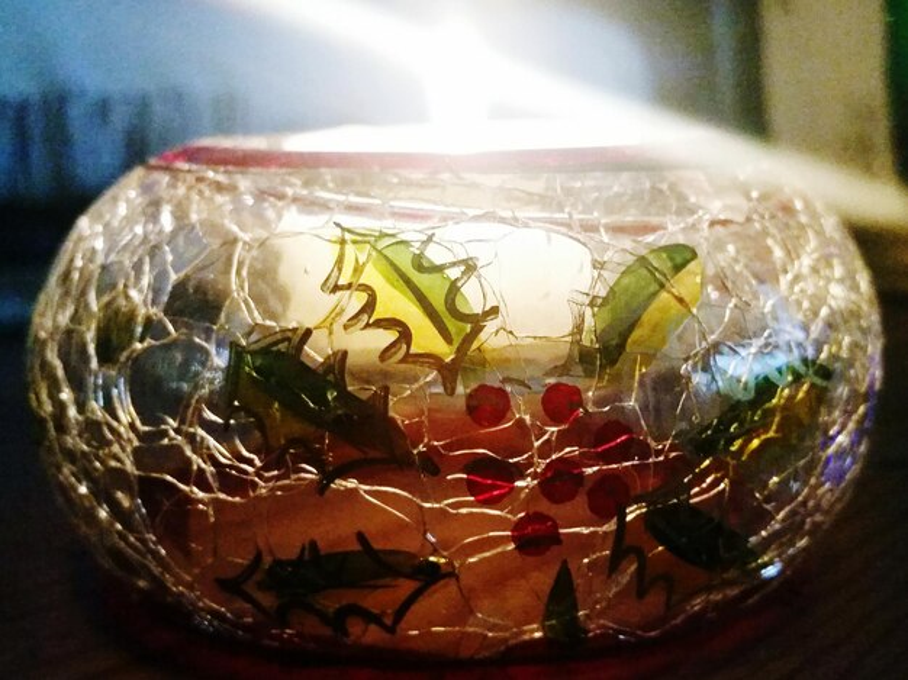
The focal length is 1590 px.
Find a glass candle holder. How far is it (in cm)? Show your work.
Pixel: (454, 393)
Opposite edges: (31, 382), (872, 393)
Span in pixels = √((872 - 31)² + (393 - 382)²) = 841 px
Physical span ≈ 10.0 cm
Depth = focal length × physical span / span in pixels = 1590 × 10.0 / 841 = 18.9 cm
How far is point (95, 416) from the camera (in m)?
0.198
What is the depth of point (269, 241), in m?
0.192
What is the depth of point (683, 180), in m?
0.205
